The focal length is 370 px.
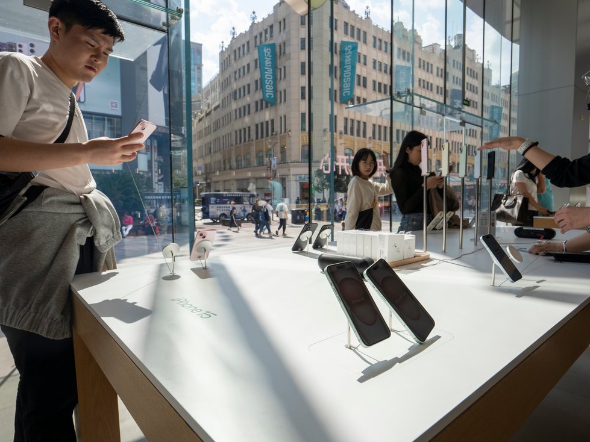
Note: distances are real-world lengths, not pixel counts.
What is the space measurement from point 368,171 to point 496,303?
2.25 metres

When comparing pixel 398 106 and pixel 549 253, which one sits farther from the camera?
pixel 398 106

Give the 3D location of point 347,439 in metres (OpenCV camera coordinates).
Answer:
(0.06, 0.24, 0.40)

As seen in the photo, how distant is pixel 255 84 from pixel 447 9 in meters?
16.6

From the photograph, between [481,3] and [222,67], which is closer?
[481,3]

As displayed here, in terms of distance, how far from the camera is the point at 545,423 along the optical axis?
1.65 meters

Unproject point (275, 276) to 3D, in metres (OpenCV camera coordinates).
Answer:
(-0.06, 0.18, 1.21)

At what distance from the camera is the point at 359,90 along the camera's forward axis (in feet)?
82.0

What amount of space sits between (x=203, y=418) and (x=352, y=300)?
31 cm

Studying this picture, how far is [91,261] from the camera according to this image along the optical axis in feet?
4.16

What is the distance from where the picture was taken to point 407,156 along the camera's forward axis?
268 cm

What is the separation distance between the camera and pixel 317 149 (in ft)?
18.1

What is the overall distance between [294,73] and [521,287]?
2027 centimetres

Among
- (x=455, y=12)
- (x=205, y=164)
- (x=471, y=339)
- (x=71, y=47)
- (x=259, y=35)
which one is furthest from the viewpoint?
(x=205, y=164)

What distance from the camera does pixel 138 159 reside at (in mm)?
2372

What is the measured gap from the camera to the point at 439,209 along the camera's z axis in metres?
2.68

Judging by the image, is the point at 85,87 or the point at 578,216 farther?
the point at 85,87

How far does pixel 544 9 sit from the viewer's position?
626cm

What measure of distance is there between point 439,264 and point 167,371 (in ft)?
3.77

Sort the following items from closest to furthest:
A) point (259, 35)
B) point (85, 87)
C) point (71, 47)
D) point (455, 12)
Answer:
point (71, 47) < point (85, 87) < point (455, 12) < point (259, 35)

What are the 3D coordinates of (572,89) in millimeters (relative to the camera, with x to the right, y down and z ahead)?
(4600, -2181, 5937)

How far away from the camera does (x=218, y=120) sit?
2335 cm

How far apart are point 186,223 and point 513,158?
737cm
